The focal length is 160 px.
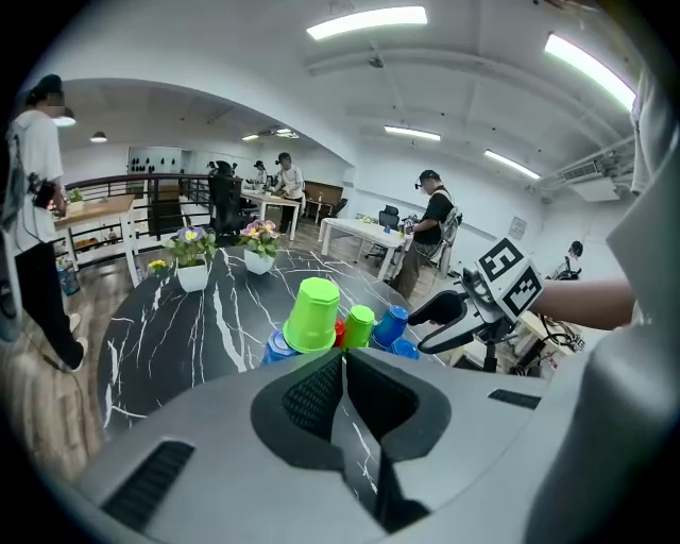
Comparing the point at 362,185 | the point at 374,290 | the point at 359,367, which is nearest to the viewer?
the point at 359,367

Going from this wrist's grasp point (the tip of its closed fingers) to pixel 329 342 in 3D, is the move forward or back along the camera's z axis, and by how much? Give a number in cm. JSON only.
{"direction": "forward", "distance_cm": 9.3}

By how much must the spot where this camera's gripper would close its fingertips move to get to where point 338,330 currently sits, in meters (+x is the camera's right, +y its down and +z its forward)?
(-0.013, 0.040, 0.126)

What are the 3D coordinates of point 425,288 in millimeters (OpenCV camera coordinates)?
(1522, 333, 2716)

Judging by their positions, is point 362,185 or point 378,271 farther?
point 362,185

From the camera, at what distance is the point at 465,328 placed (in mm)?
173

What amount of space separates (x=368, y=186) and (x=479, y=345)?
456.0 centimetres

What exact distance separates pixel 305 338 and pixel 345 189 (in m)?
5.216

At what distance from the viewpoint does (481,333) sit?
172mm

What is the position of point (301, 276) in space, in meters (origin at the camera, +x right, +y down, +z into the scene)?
(-0.129, 0.021, 0.504)

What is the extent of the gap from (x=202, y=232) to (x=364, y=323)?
374mm

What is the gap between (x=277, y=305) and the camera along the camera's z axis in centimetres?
35.7

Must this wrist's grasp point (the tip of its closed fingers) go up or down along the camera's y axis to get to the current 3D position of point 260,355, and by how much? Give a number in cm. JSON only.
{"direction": "down", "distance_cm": 9.0}

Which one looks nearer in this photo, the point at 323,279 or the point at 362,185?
the point at 323,279

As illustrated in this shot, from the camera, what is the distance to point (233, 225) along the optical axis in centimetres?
175.1

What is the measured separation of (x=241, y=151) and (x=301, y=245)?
4449mm

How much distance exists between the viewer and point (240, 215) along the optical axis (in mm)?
1900

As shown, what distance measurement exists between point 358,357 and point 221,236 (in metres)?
2.521

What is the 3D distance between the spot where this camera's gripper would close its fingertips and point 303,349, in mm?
104

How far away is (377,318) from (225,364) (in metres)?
0.354

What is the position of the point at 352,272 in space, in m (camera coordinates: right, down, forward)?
(0.043, 0.009, 0.638)

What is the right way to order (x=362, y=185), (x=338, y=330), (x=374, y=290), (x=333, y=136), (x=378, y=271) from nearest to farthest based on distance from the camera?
1. (x=338, y=330)
2. (x=374, y=290)
3. (x=378, y=271)
4. (x=333, y=136)
5. (x=362, y=185)

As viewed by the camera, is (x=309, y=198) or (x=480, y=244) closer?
(x=480, y=244)

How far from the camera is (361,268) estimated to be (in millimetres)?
2729

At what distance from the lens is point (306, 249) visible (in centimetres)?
280.0

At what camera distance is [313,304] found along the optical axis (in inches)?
6.63

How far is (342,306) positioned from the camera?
42.2cm
